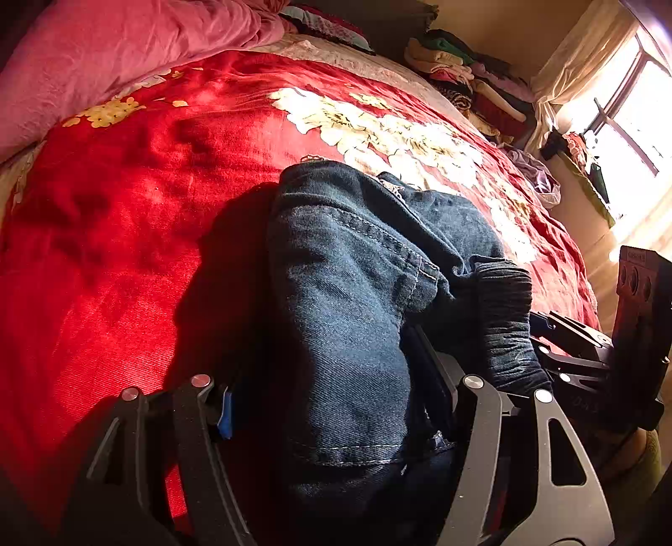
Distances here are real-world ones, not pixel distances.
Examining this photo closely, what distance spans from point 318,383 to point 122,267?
0.113 meters

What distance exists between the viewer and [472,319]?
0.114 metres

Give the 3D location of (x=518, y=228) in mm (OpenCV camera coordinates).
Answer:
(263, -58, 303)

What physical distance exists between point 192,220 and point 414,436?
0.144 meters

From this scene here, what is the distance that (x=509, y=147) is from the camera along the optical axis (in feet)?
4.430

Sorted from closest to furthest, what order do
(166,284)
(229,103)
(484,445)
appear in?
1. (484,445)
2. (166,284)
3. (229,103)

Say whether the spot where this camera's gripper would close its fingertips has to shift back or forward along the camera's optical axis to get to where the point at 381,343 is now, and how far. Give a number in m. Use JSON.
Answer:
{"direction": "back", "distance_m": 0.048}

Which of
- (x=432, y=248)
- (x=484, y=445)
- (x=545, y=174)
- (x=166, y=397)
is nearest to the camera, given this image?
(x=484, y=445)

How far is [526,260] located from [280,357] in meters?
0.319

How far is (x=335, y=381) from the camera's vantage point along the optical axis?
2.67 inches

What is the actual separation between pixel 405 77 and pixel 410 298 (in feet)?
3.940

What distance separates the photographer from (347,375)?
70 millimetres

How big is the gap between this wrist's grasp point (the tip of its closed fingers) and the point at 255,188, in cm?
9.6

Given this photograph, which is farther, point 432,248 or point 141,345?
point 432,248

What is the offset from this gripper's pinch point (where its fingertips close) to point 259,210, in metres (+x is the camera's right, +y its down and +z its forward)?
(-0.042, -0.067, 0.008)

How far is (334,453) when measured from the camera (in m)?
0.057

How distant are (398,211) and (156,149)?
162 mm

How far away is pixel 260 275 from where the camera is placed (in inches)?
4.77

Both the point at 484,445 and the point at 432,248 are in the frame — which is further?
the point at 432,248

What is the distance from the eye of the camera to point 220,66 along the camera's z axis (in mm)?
304

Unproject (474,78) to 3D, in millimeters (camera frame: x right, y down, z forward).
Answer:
(906, -1231, 1162)

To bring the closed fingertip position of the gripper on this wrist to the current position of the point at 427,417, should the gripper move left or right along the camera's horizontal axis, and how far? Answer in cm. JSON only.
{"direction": "right", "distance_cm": 3.2}

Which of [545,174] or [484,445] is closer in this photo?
[484,445]

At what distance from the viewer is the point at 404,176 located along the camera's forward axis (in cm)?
22.2

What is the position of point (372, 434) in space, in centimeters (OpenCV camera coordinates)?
(1.1, 4.7, 6.2)

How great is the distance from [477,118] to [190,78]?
1715mm

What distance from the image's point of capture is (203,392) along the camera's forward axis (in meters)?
0.066
